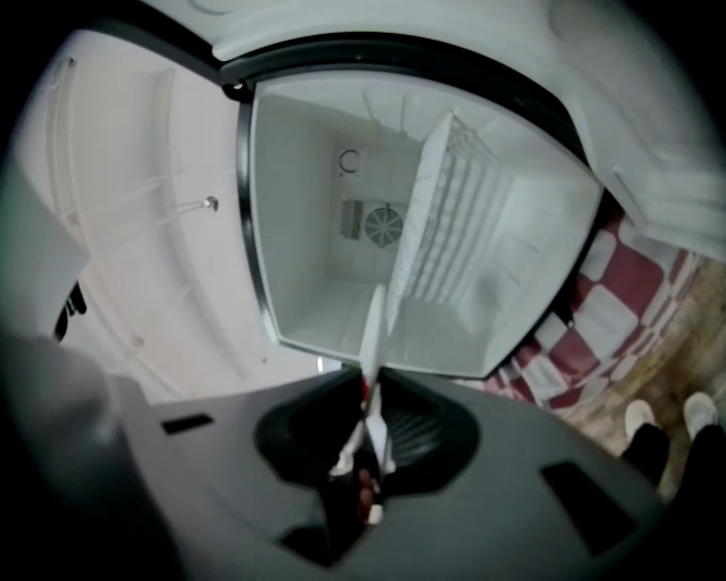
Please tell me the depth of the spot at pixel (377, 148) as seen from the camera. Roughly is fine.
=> approx. 0.28 m
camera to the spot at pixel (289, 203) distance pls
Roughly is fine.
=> approx. 0.22 m
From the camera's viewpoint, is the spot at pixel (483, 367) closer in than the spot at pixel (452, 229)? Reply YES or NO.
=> YES
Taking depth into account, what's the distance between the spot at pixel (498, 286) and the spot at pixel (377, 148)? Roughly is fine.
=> approx. 0.36 m
